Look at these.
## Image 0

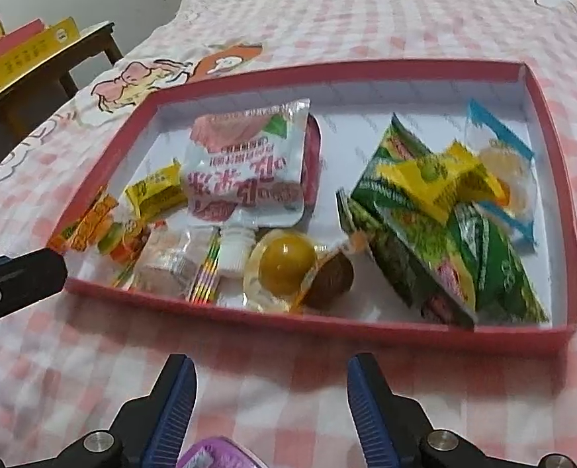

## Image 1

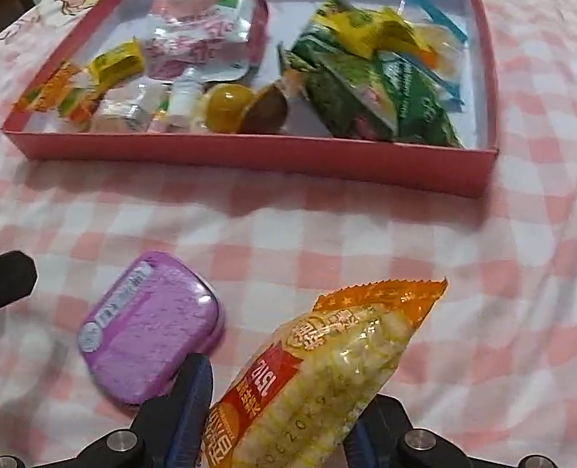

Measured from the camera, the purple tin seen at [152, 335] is 5.7 in away.
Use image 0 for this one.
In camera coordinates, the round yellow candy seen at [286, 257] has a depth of 7.3 in.
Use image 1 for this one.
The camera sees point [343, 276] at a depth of 6.2 in.
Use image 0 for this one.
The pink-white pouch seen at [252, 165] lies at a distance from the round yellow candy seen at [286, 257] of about 2.1 in.
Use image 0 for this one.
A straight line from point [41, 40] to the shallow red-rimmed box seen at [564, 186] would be 56.5 in long.
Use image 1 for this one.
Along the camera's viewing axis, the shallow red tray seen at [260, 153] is 6.9 in out.
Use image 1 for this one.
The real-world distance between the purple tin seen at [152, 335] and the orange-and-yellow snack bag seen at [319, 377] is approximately 3.3 in.
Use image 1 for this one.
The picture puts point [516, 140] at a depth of 6.8 in.
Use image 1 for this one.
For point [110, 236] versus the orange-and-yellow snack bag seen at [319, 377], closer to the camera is the orange-and-yellow snack bag seen at [319, 377].
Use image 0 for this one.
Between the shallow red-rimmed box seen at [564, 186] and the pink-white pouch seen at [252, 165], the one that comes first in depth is the shallow red-rimmed box.
